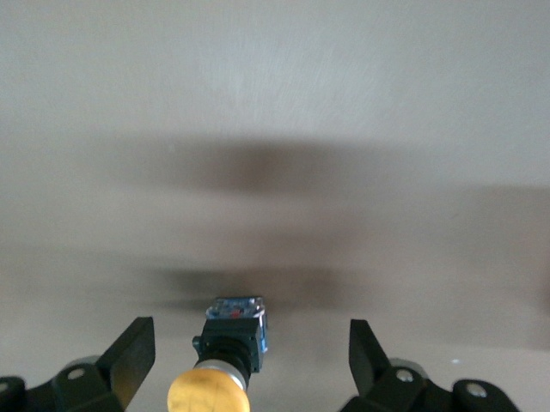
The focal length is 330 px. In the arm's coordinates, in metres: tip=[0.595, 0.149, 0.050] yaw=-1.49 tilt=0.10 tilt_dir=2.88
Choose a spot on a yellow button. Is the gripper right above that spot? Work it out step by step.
Yellow button: at (226, 365)
Where the gripper would land: (262, 280)
Error right in the image: about -0.014 m
Error up in the image: about -0.014 m
Image right, in the arm's axes = (cos(yaw), sin(yaw)) = (cos(-1.49), sin(-1.49)) = (0.081, -0.997)
Image up, in the arm's axes = (-sin(yaw), cos(yaw)) = (0.997, 0.081)
Move = error right * image right + error up * image up = -0.014 * (0.081, -0.997) + (-0.014) * (0.997, 0.081) = (-0.015, 0.013) m
New position = tip + move = (0.595, 0.149) + (-0.015, 0.013) = (0.580, 0.162) m
Length of the move = sqrt((-0.015)^2 + 0.013^2) = 0.01985 m
Lined up (within 0.02 m)? 0.01985 < 0.02, so yes
